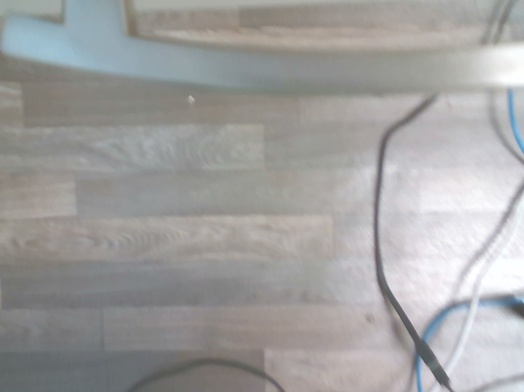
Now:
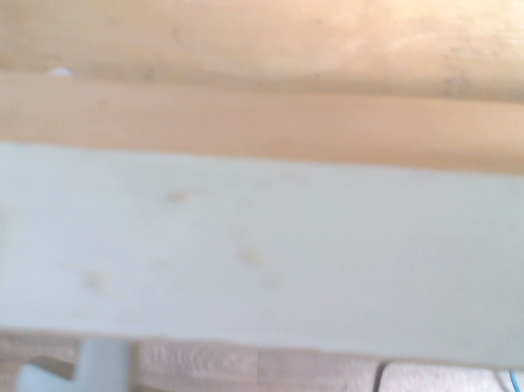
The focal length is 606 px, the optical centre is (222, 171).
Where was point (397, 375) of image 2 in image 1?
[401, 145]
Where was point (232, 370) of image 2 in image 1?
[241, 159]
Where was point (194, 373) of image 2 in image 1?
[204, 166]
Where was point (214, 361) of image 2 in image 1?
[222, 153]
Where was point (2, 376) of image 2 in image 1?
[19, 189]
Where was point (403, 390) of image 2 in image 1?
[407, 158]
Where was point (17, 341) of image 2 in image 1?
[27, 155]
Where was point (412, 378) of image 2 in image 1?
[416, 146]
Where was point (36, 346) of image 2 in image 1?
[47, 158]
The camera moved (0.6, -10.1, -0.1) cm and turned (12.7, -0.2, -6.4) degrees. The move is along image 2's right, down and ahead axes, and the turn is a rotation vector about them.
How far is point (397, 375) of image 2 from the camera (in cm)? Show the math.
In image 1: (401, 145)
Lens distortion: small
Without the rotation = (401, 145) rotated by (-12.7, 0.2, 6.4) degrees = (401, 301)
Shift in y = 301 - 375 = -74 px
Pixels from centre = 301 - 171 = 130 px
Depth = (focal length * move down - pixels from centre * move ahead) / shift = (606 * (-10.1) - 130 * (-0.1)) / (-74) = (-6120.6 - (-13)) / (-74) = -6107.6 / (-74) = 82.5 cm
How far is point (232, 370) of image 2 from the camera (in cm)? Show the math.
In image 1: (241, 159)
Lens distortion: small
Without the rotation = (241, 159) rotated by (-12.7, 0.2, 6.4) degrees = (237, 297)
Shift in y = 297 - 370 = -73 px
Pixels from centre = 297 - 171 = 126 px
Depth = (focal length * move down - pixels from centre * move ahead) / shift = (606 * (-10.1) - 126 * (-0.1)) / (-73) = (-6120.6 - (-12.6)) / (-73) = -6108 / (-73) = 83.7 cm
